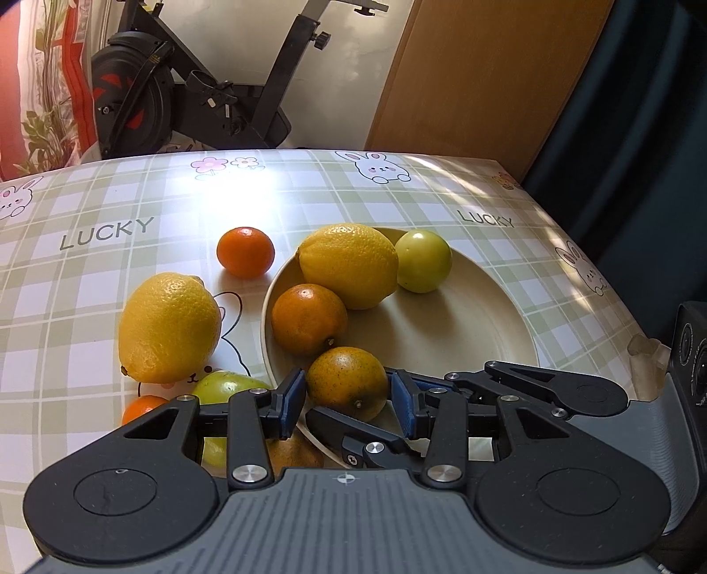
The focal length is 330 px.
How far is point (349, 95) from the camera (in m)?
1.03
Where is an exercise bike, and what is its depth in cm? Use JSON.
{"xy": [138, 98], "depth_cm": 72.5}
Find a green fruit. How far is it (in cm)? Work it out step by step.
Position in the image: (423, 252)
Edge pixels: (422, 230), (426, 292)
Span in pixels = √((426 − 422)² + (292 − 230)²) = 62 px
True span ≈ 4.5 cm
Depth = focal length × true span ÷ span in pixels = 330 × 4.5 ÷ 62 = 24.0 cm
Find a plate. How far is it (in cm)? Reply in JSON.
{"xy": [467, 323], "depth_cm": 24.2}
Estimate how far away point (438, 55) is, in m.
0.40
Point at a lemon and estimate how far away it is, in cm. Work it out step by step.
Position in the image: (352, 260)
Edge pixels: (309, 235), (394, 289)
Span in pixels = √((394 − 309)² + (289 − 235)²) = 101 px
True span ≈ 6.4 cm
Depth = focal length × true span ÷ span in pixels = 330 × 6.4 ÷ 101 = 20.9 cm
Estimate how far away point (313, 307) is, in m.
0.17
